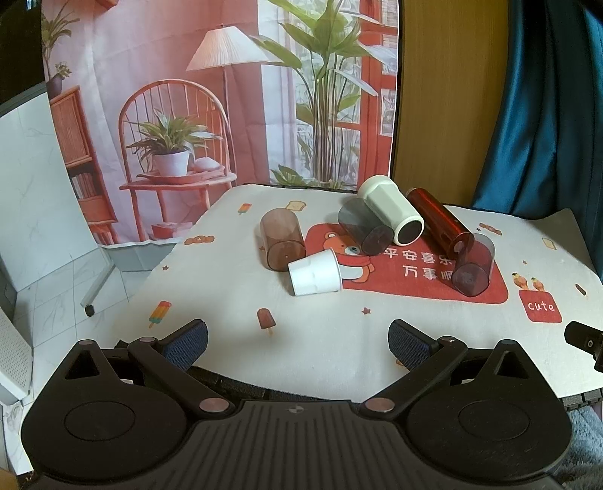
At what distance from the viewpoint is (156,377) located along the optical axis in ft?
0.229

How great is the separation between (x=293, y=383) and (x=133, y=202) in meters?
0.932

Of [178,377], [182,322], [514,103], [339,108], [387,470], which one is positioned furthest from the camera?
[339,108]

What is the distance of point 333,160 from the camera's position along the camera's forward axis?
32.00 inches

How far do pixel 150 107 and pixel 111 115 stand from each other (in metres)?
0.163

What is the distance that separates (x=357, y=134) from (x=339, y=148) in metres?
0.068

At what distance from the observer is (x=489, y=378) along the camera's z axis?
0.061 m

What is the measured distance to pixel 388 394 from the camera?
0.064 meters

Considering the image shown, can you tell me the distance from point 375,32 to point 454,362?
2.668 feet

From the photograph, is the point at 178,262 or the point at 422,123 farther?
the point at 422,123

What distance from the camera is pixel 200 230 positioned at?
555 millimetres

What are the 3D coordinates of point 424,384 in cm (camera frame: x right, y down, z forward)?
(3.5, 3.6, 6.6)

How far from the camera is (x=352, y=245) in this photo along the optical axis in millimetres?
500

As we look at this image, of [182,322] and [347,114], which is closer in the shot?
[182,322]

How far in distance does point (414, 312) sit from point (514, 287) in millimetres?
222

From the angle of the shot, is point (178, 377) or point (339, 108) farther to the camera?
point (339, 108)

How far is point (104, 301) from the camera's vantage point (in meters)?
1.046

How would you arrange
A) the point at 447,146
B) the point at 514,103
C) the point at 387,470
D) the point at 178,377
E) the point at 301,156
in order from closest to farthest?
the point at 387,470
the point at 178,377
the point at 514,103
the point at 447,146
the point at 301,156

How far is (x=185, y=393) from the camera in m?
0.063

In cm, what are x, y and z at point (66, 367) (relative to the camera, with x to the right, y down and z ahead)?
(-7.4, 3.7, 6.3)

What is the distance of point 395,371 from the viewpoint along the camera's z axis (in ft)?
0.993

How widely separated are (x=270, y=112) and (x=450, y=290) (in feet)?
2.147

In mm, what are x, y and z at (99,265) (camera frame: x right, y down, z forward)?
(-1036, 57, 1221)
